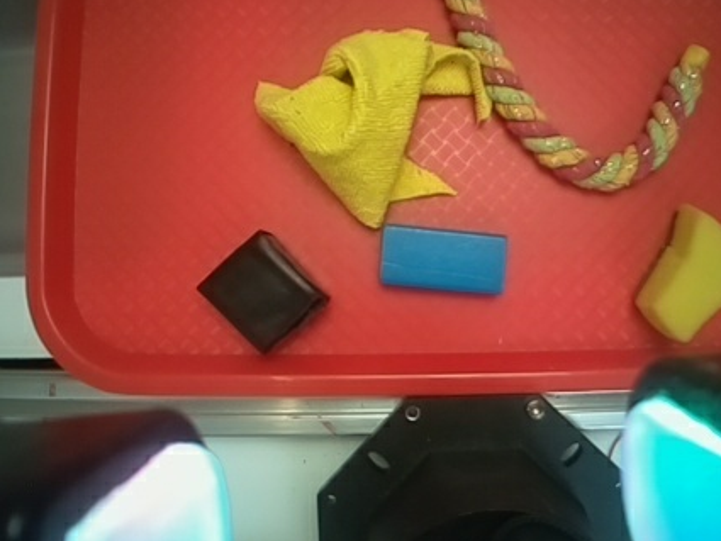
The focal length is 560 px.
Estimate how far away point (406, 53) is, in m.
0.26
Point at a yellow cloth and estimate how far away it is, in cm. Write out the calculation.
Position in the image: (350, 117)
Edge pixels: (309, 164), (481, 73)
Apparent size = sqrt((481 - 309)^2 + (164 - 73)^2) = 195 px
Physical size: about 9.6 cm
Distance = focal length * physical size / apparent size = 560 * 9.6 / 195 = 27.6 cm
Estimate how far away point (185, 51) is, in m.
0.29
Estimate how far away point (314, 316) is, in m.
0.28
